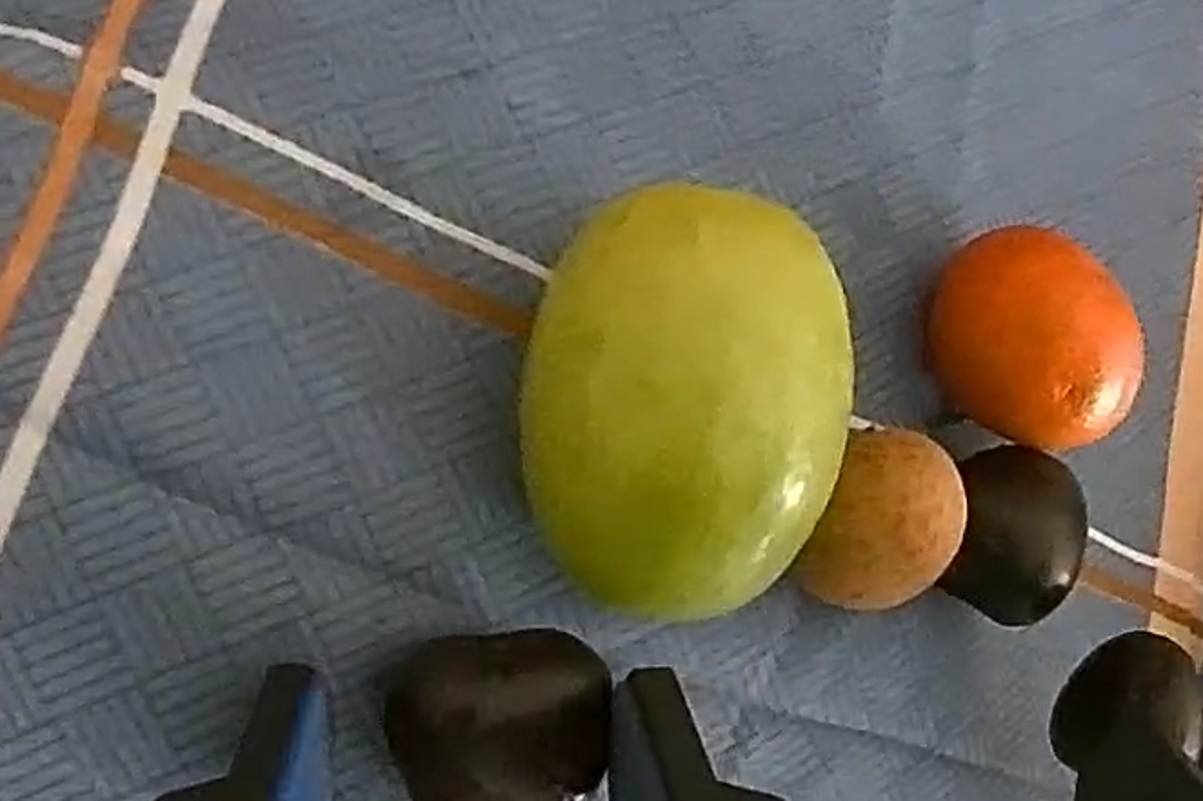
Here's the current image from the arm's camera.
Which is closer: the orange near (1031, 326), the green fruit near (687, 375)? Answer in a sentence. Checking the orange near (1031, 326) against the green fruit near (687, 375), the one with less depth is the green fruit.
Measure the width of the green fruit near (687, 375) from the image. Use centimeters. Answer in a sentence. The width of the green fruit near (687, 375) is 3.7 centimeters.
Estimate how far the green fruit near (687, 375) lies from the orange near (1031, 326) in the physical scene. Use centimeters. Answer in a sentence. Taking depth into account, the orange near (1031, 326) and the green fruit near (687, 375) are 6.8 centimeters apart.
